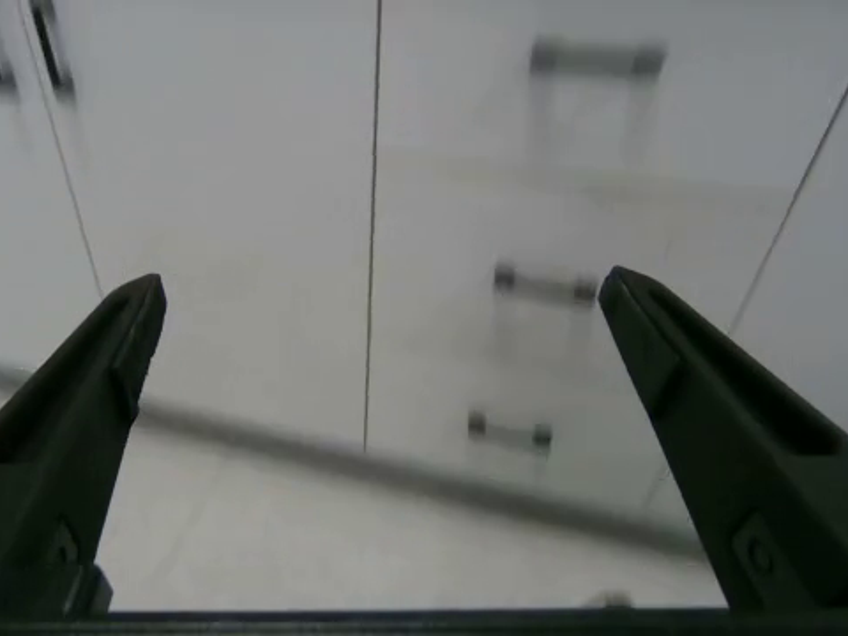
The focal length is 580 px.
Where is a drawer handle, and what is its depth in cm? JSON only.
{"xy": [633, 62], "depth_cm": 47.4}
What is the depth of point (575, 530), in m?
0.82
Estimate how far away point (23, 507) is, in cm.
7.2
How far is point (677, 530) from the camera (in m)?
0.82
